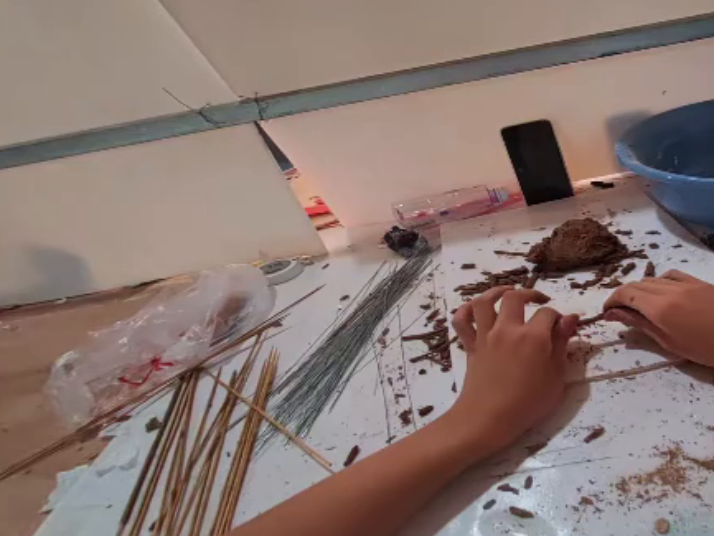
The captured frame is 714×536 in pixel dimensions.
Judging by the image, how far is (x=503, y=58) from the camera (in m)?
0.64

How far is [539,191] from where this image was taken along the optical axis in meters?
0.76

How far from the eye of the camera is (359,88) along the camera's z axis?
0.72m

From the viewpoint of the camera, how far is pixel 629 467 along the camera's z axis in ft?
1.05

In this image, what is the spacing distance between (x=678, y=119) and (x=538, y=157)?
0.707ft

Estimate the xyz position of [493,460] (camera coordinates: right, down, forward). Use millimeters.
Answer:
(98, 193, 374)

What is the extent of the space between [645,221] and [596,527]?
0.49m

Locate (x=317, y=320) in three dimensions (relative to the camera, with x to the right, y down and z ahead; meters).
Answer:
(-0.043, 0.088, 0.704)

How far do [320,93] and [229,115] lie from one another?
0.14 m

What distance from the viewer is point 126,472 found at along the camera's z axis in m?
0.57

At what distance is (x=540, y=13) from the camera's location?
23.15 inches

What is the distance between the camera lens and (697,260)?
490mm

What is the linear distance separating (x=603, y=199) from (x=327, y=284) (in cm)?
44.5

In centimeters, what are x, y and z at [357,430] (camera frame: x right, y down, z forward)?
(0.2, 19.1, 48.1)

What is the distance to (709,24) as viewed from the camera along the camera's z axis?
528mm

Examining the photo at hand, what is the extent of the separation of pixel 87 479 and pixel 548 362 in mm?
459

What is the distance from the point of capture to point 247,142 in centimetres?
85.2

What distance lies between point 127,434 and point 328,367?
0.21 metres
